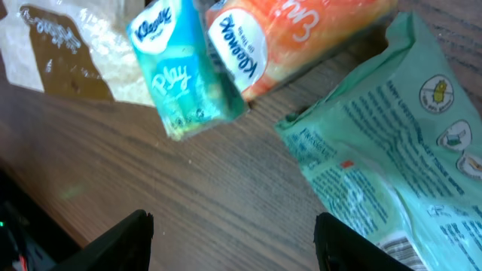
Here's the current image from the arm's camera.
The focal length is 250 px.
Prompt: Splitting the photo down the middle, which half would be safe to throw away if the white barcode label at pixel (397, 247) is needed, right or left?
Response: left

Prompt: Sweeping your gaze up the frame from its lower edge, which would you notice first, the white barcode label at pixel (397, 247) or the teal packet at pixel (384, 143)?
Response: the white barcode label

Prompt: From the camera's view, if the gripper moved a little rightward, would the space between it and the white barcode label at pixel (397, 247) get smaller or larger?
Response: smaller

